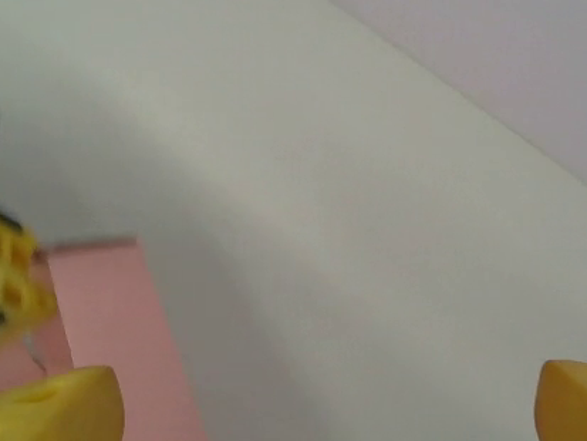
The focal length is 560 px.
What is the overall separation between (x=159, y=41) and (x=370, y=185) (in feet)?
0.685

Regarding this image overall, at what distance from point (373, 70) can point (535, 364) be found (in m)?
0.290

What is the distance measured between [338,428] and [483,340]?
127 mm

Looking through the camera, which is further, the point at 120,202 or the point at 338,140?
the point at 338,140

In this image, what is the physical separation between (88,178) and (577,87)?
392 millimetres

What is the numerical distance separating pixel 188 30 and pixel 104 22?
6.8 centimetres

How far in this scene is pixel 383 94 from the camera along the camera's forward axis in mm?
498

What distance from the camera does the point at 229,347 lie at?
331 mm

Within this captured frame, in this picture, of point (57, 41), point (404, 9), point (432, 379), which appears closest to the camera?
point (432, 379)

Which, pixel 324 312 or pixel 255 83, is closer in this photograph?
pixel 324 312

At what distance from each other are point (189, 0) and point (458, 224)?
0.307 metres

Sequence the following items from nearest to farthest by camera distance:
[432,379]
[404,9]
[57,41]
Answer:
1. [432,379]
2. [57,41]
3. [404,9]

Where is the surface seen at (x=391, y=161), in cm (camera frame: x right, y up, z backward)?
(8.1, 4.9, -45.3)

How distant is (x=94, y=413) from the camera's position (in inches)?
3.49

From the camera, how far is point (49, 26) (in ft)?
1.402

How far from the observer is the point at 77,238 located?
340mm

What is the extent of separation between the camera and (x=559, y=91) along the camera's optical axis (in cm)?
46.2

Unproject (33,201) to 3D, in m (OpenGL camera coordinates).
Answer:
(-0.158, 0.012, -0.345)

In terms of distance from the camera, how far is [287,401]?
0.324 meters

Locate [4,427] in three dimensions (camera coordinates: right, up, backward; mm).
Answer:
(-37, -27, -75)

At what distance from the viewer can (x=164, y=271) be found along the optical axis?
0.345 meters

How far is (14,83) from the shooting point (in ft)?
1.275

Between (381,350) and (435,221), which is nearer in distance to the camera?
(381,350)
